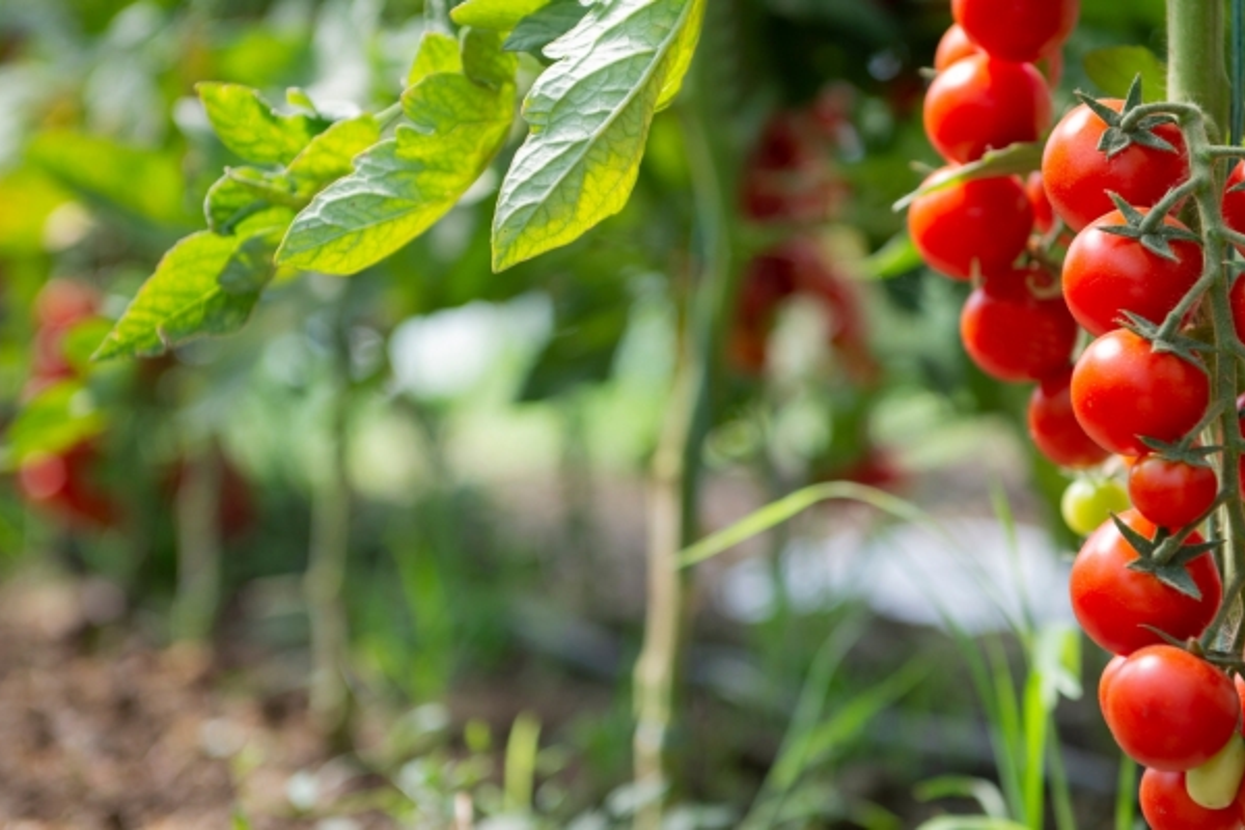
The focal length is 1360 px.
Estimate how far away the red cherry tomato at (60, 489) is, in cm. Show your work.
Edges: (77, 442), (105, 526)
Real size ≈ 8.6 cm
Size in the image = √((105 − 77)² + (526 − 442)²) = 89 px
Depth = focal length × real size / size in the image = 1360 × 8.6 / 89 = 131.4 cm
